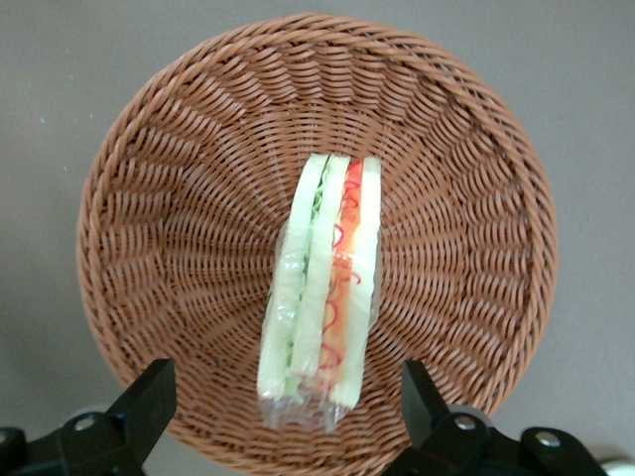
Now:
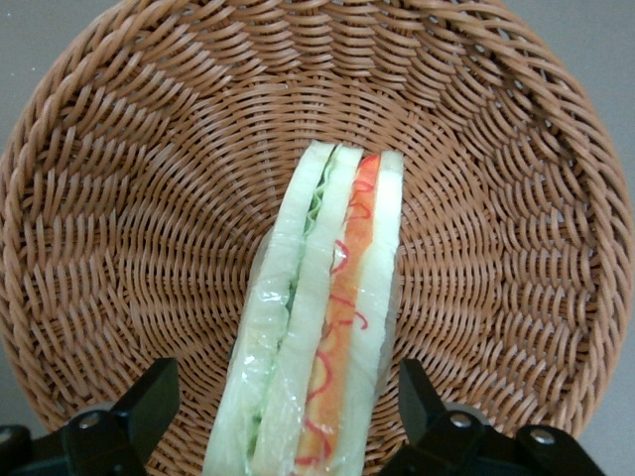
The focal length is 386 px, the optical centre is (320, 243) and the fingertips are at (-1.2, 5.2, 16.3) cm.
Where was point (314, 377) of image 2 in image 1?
[326, 316]
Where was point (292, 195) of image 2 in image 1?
[299, 195]
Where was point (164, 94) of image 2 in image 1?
[196, 127]
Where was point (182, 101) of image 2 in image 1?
[209, 131]
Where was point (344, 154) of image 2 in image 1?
[336, 161]
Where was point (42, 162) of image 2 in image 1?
[112, 185]
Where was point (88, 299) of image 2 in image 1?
[147, 290]
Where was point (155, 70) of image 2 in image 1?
[190, 111]
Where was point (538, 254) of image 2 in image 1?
[491, 226]
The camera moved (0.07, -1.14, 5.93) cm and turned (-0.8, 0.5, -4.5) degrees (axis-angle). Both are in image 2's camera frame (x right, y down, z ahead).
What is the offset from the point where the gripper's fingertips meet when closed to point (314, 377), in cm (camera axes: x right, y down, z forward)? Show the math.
Match in image 1: (326, 316)
Lens distortion: small
With the camera's turn undone = (326, 316) rotated by (0.8, -0.5, 4.5) degrees = (317, 311)
Parallax in y = 311 − 377 = -66 px
Pixels from centre = 311 − 243 = 68 px
Depth = (focal length × move down − pixels from centre × move ahead) / parallax = (386 × (-1.14) − 68 × 5.93) / (-66) = (-440.04 − 403.24) / (-66) = -843.28 / (-66) = 12.8 cm
Right of the camera = (x − centre x) × depth / focal length = (314 − 320) × 12.8 / 386 = -0.2 cm
Down from the camera = (y − centre y) × depth / focal length = (377 − 243) × 12.8 / 386 = 4.4 cm
From the fingertips = (right, down, depth) − fingertips = (-0.2, 4.4, 12.8) − (-1.2, 5.2, 16.3) = (1.0, -0.8, -3.5) cm
Between the fingers? maybe
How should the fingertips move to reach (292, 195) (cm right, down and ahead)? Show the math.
Match in image 1: (299, 195)
Lens distortion: small
With the camera's turn undone = (299, 195) rotated by (0.8, -0.5, 4.5) degrees = (300, 188)
Parallax in x = 300 − 292 = 8 px, too small to triangulate
Depth by eye ≈ 16.4 cm
Right of the camera = (x − centre x) × depth / focal length = (292 − 320) × 16.4 / 386 = -1.2 cm
Down from the camera = (y − centre y) × depth / focal length = (195 − 243) × 16.4 / 386 = -2.0 cm
From the fingertips = (right, down, depth) − fingertips = (-1.2, -2.0, 16.4) − (-1.2, 5.2, 16.3) = (0.0, -7.2, 0.1) cm
Between the fingers? no
